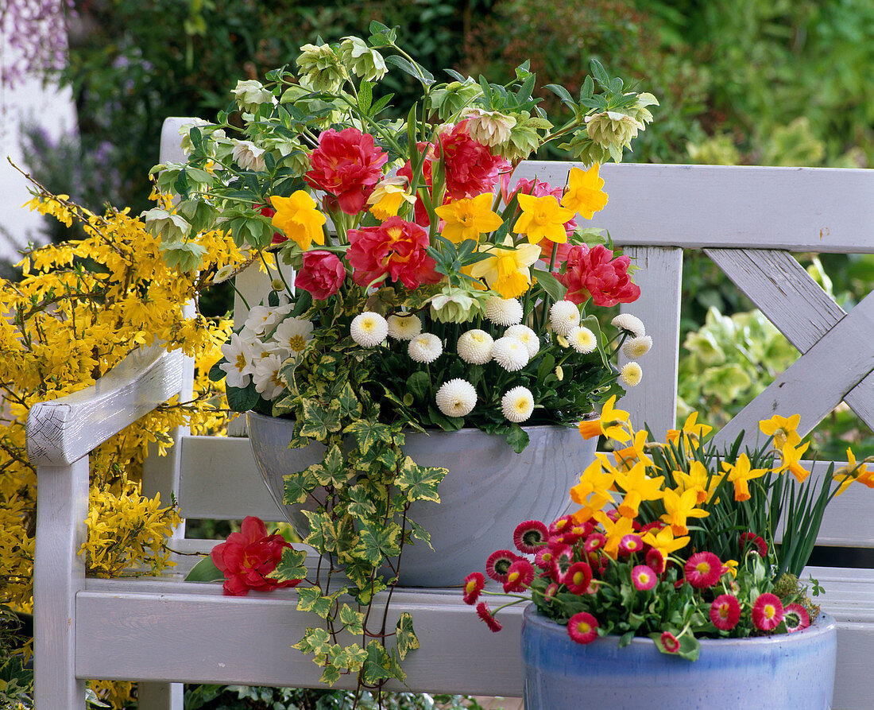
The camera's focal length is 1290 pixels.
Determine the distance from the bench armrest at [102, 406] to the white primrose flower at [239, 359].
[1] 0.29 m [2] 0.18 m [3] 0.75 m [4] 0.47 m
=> 2
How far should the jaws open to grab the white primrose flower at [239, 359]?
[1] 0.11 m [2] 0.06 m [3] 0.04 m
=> 3
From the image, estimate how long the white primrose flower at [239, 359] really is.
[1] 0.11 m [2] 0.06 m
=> 2
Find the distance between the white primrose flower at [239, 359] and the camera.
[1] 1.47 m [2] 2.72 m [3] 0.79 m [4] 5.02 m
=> 1
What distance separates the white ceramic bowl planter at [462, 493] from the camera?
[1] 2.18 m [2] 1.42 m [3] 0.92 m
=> 2
